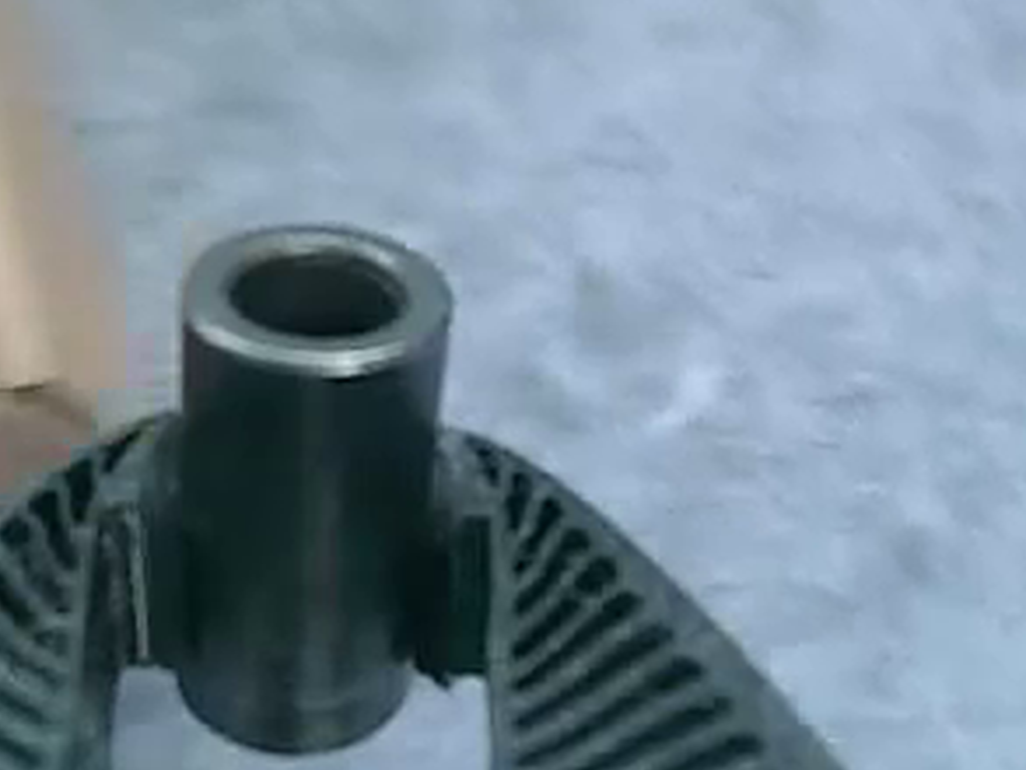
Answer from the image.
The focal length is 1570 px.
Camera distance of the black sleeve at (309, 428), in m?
0.104 metres.
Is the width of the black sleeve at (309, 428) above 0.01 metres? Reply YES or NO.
YES
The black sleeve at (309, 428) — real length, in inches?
Approximately 1.5 inches.
